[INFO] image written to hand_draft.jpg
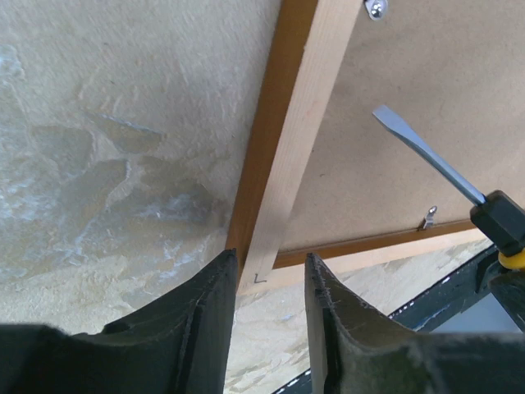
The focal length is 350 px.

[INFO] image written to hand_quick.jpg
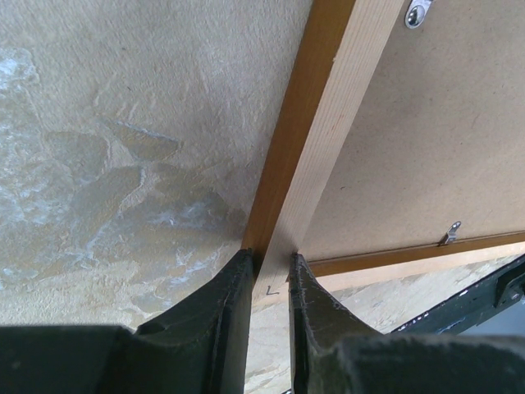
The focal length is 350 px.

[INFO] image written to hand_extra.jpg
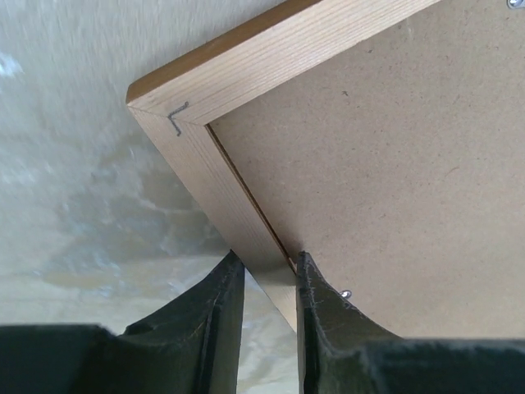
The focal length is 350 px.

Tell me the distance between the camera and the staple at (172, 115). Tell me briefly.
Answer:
0.101 m or so.
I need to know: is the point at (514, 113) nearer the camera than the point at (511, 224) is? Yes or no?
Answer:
yes
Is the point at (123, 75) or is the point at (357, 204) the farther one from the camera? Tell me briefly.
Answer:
The point at (357, 204), by depth.
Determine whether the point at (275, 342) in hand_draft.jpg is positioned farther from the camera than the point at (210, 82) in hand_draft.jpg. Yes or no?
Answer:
yes
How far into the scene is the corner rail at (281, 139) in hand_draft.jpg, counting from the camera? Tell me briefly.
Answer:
About 0.118 m.
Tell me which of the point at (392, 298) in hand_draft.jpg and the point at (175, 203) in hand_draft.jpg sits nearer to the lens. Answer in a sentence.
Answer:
The point at (175, 203) in hand_draft.jpg is closer.
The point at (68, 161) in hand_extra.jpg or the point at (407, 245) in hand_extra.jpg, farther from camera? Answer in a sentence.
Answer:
I'd go with the point at (407, 245) in hand_extra.jpg.
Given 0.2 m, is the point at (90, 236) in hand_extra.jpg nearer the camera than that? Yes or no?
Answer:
yes
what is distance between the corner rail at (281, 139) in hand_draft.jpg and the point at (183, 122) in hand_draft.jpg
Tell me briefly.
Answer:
About 0.034 m, straight-line.
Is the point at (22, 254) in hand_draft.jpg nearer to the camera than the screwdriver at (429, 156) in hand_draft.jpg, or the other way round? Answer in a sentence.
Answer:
That would be the screwdriver at (429, 156) in hand_draft.jpg.
